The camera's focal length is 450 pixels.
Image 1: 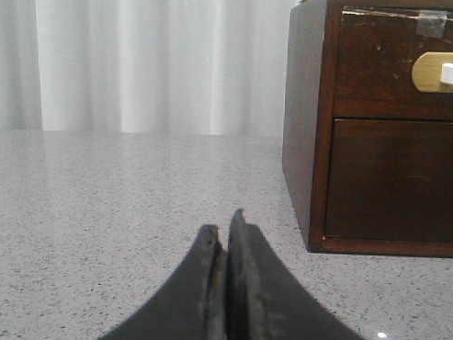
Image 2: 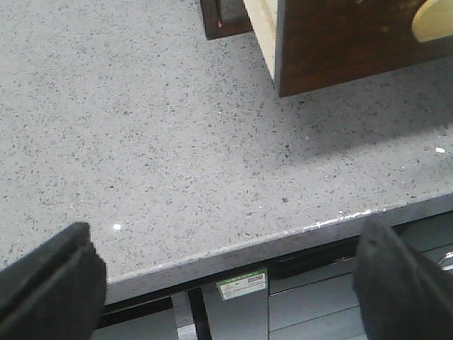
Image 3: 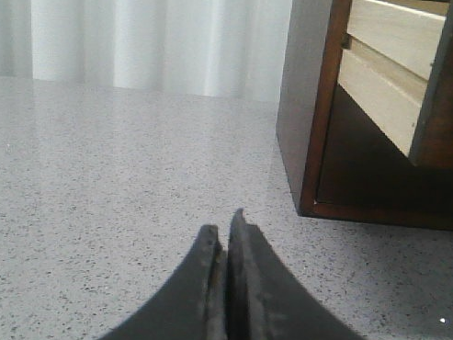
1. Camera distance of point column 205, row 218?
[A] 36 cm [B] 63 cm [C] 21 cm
[A]
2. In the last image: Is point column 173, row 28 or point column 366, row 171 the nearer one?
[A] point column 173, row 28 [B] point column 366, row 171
[B]
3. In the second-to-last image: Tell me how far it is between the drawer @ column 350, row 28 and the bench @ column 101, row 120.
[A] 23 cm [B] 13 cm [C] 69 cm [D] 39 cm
[A]
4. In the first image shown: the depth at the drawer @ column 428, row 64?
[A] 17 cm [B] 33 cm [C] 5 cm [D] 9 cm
[B]
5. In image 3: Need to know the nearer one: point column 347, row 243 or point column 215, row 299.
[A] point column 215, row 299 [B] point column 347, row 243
[A]
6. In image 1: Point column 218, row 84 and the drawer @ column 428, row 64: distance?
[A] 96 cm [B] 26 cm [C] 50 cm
[C]
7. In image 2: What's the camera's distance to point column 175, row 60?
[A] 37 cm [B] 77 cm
[A]
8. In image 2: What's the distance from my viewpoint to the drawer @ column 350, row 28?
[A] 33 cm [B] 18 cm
[B]
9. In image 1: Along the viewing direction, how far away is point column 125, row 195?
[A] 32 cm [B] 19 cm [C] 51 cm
[C]
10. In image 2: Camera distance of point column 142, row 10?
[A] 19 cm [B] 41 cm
[B]
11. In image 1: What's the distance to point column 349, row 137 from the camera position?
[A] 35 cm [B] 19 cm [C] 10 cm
[A]
